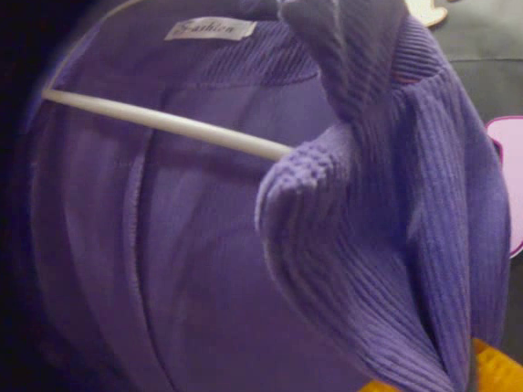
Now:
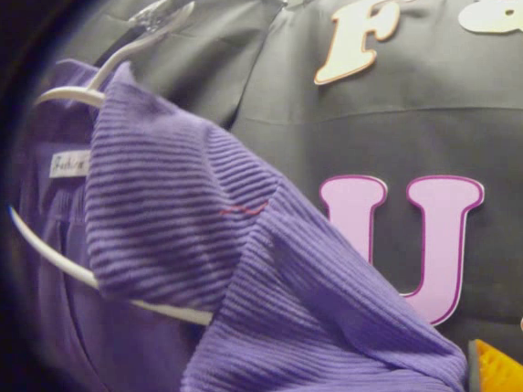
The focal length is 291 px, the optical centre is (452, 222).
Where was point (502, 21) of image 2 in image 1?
out of view
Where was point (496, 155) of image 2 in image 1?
out of view
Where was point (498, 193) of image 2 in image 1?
out of view
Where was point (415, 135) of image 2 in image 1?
[493, 81]
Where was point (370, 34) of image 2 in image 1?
out of view
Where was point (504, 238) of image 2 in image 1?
out of view
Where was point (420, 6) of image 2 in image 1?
out of view
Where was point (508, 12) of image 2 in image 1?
out of view
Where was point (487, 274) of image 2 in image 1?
out of view
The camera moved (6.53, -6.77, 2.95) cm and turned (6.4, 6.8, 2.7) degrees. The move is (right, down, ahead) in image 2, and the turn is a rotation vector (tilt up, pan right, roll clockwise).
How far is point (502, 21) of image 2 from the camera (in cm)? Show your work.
Same point in image 1: out of view, so can't triangulate
Depth by eye ≈ 47.3 cm
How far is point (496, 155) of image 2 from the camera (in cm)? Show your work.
Same point in image 1: out of view, so can't triangulate
Depth by eye ≈ 42.5 cm
